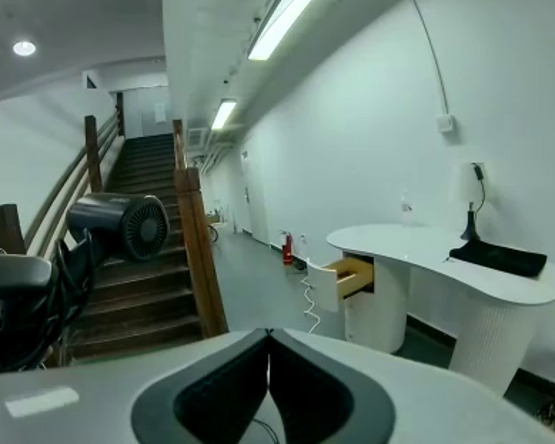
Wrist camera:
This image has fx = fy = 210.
Which one is closer to the lens, pixel (405,152) or pixel (104,180), in this image?
pixel (405,152)
Which is more close to camera, pixel (293,119) or pixel (177,271)?
pixel (177,271)
For this image, is pixel (288,59) less than 90 centimetres away from the camera?
no
